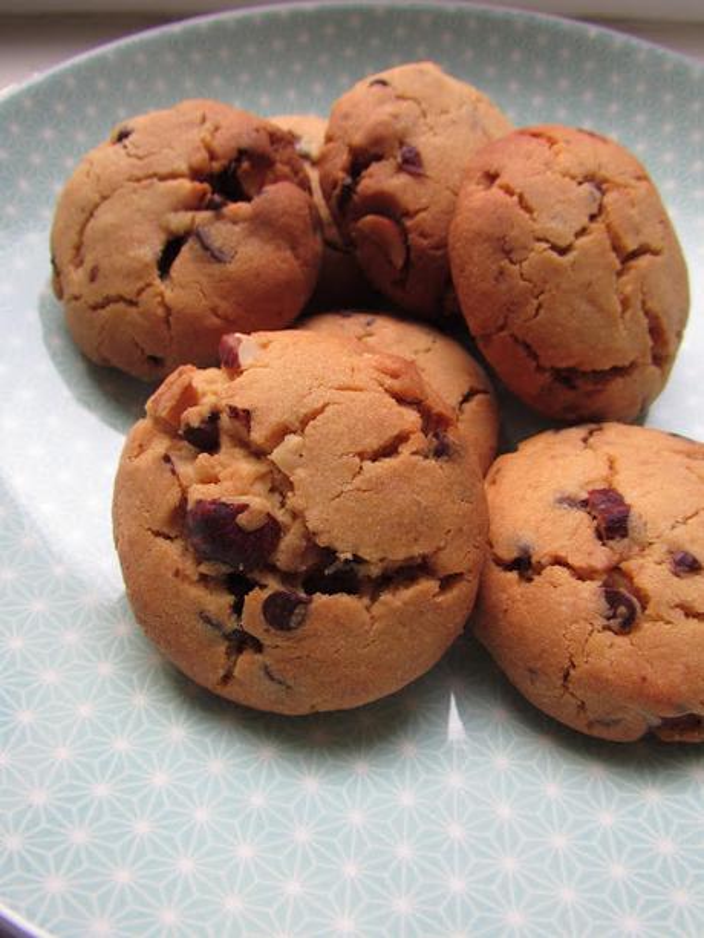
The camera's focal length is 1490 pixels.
Between the round cookie at (x=300, y=524) and the surface at (x=683, y=193), the more distant from the lens is the surface at (x=683, y=193).
Between the surface at (x=97, y=392) and the surface at (x=637, y=739), the more distant from the lens is the surface at (x=97, y=392).
The surface at (x=169, y=355) appears at a camera distance of 25 centimetres.
The Euclidean distance from the surface at (x=169, y=355) to the round cookie at (x=300, y=524) measures 5 centimetres.
As the crow flies, the surface at (x=97, y=392) to the surface at (x=683, y=193) is 12 centimetres.
